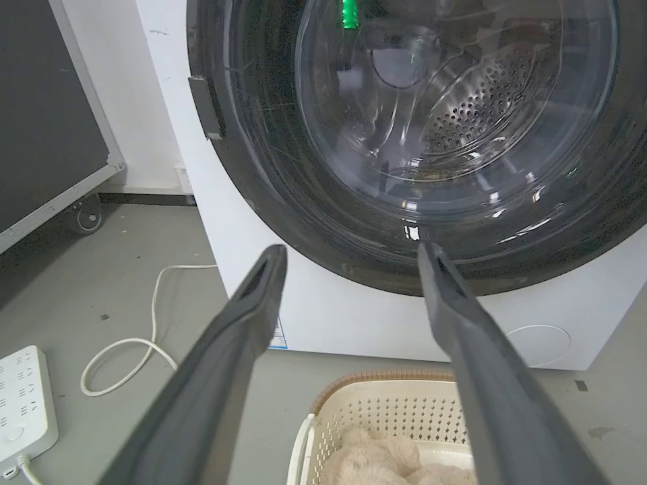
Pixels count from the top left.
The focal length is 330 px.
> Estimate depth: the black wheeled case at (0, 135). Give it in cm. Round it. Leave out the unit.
79
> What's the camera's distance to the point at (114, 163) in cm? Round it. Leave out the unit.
110
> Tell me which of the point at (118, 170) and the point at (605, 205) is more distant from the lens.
point at (118, 170)
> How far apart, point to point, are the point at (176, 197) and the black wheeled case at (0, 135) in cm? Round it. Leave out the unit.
47
